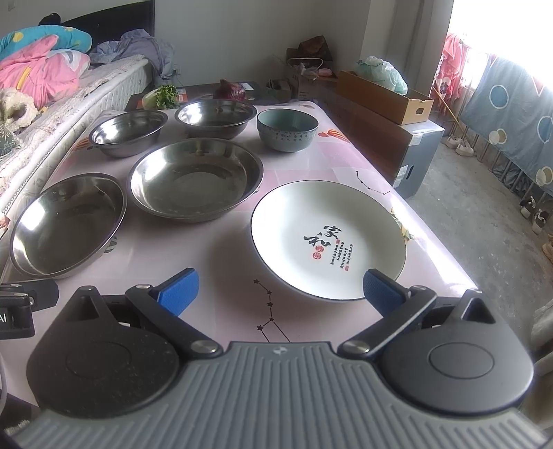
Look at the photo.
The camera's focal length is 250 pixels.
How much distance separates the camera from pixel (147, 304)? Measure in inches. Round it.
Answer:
3 in
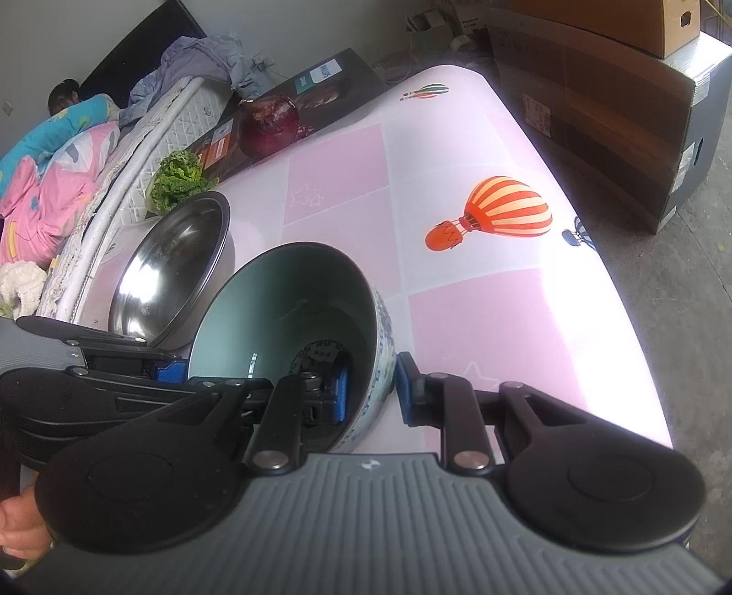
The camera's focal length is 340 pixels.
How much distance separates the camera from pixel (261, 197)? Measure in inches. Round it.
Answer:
13 in
